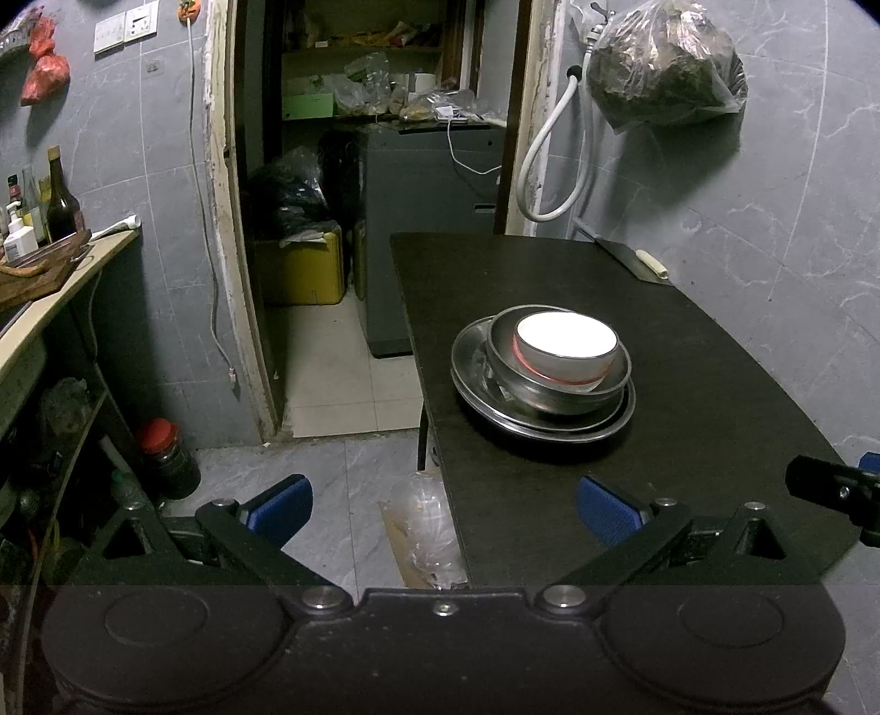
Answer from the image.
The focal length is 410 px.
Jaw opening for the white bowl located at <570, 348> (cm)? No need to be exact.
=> 8 centimeters
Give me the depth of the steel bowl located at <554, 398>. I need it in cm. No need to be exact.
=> 31 centimeters
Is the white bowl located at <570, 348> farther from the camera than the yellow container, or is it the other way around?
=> The yellow container
